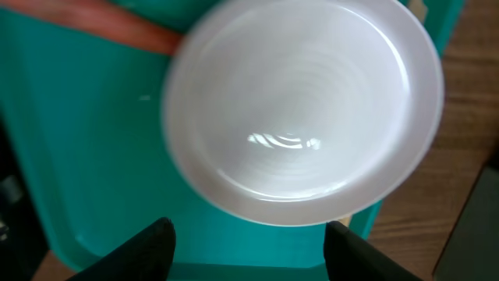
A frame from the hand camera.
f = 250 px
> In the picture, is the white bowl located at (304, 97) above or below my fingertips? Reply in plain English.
The white bowl located at (304, 97) appears above the fingertips in the picture.
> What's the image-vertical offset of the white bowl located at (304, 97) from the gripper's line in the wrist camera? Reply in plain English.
18 mm up in the tool frame.
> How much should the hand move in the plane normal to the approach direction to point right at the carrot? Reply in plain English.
That's 91 mm to the left and 73 mm up.
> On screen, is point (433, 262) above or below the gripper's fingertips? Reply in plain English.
Point (433, 262) appears below the gripper's fingertips in the image.
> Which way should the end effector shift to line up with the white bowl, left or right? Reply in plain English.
I'd say right.
